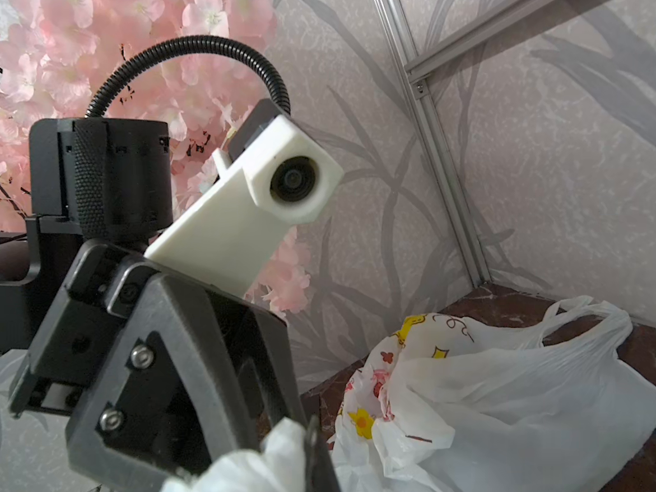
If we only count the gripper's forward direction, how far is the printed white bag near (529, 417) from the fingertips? About 7.6 inches.
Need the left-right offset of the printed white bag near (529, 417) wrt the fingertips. Around 8.8 inches to the right.
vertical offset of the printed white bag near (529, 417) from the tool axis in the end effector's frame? Shift 9.0 inches down.
